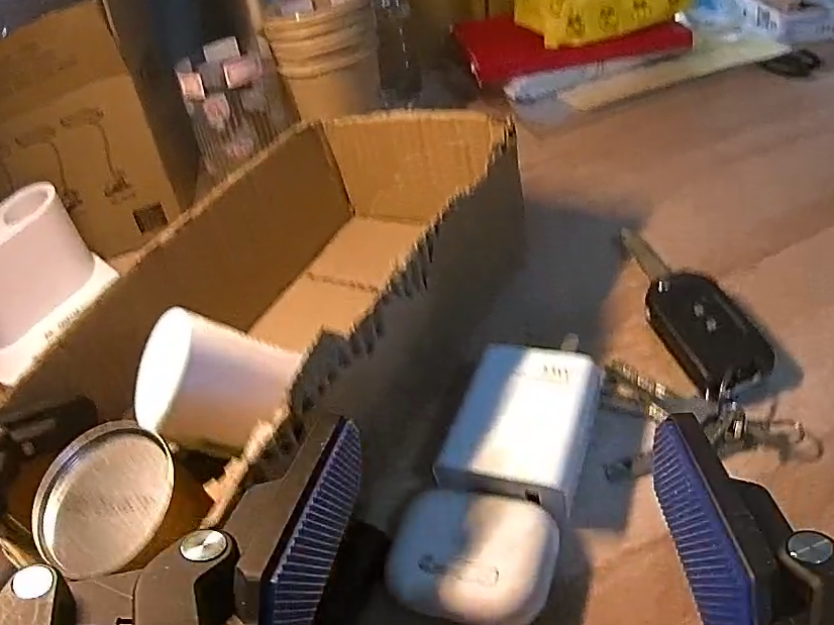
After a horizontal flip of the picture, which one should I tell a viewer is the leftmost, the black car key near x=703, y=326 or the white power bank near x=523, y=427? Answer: the black car key
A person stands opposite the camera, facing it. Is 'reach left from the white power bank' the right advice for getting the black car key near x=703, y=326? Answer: yes
